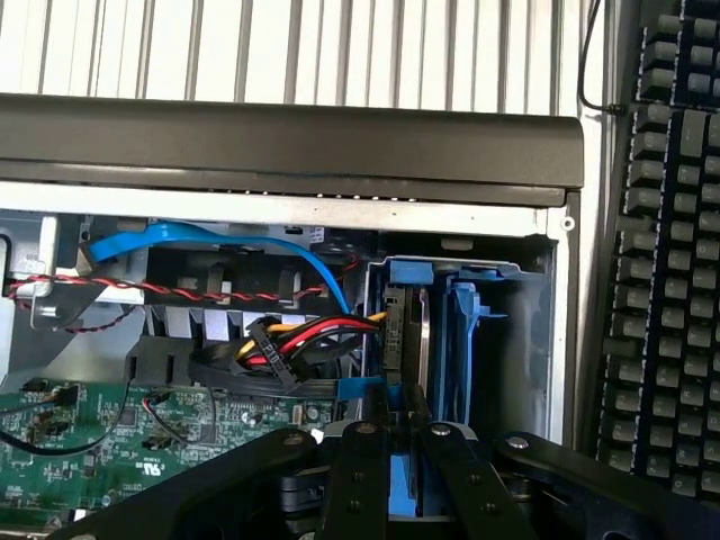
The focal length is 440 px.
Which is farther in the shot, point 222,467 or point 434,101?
point 434,101

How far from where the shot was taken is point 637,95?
307 mm

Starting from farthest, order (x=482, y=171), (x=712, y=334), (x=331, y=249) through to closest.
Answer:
(x=712, y=334) > (x=331, y=249) > (x=482, y=171)

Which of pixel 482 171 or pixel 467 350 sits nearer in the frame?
pixel 482 171

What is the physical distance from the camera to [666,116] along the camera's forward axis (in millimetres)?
294

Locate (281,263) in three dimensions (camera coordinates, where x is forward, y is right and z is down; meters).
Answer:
(0.226, -0.040, -0.006)

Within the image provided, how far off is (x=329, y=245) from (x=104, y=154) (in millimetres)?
93

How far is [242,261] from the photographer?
22.8cm

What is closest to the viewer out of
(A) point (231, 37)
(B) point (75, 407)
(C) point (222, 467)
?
(C) point (222, 467)

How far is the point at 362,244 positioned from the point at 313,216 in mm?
34

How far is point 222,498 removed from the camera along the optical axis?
0.266ft

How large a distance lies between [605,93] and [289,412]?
0.329 metres

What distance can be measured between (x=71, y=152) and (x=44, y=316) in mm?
66

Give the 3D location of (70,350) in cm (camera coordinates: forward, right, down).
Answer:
(32.8, -21.6, 5.7)

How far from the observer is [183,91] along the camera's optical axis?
34.7cm

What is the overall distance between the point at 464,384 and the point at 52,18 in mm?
422

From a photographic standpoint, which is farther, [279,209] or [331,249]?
[331,249]

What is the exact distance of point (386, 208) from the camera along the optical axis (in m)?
0.159

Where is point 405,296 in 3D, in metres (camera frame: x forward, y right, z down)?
(0.178, 0.018, 0.009)

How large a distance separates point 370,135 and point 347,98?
0.201 m

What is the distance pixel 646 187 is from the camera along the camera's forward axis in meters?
0.296

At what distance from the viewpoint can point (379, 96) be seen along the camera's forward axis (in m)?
0.341

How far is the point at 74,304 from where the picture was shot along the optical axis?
0.187 meters
